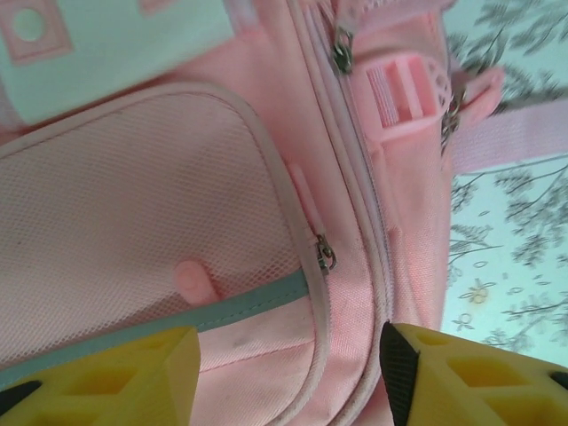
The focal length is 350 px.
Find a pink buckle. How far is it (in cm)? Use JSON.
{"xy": [401, 89], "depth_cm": 13.8}
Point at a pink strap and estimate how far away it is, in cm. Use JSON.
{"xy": [531, 132], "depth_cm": 17.9}
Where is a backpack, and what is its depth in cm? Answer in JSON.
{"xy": [229, 169], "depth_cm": 13.1}
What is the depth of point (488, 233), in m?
0.183
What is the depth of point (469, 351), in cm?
7.3
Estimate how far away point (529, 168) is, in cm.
18.0
